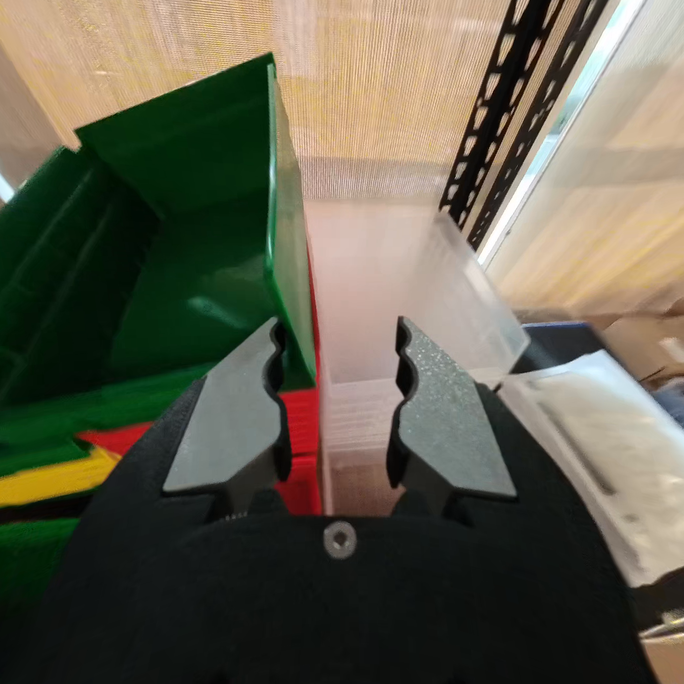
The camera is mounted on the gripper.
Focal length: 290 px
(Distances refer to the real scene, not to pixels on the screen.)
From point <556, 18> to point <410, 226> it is 0.25 m.
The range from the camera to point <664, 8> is 0.33 m.
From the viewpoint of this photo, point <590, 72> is 0.37 m away.
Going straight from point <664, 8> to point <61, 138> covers 0.72 m.
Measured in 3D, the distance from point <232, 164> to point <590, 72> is 0.47 m.
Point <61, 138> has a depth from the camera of 0.34 m.
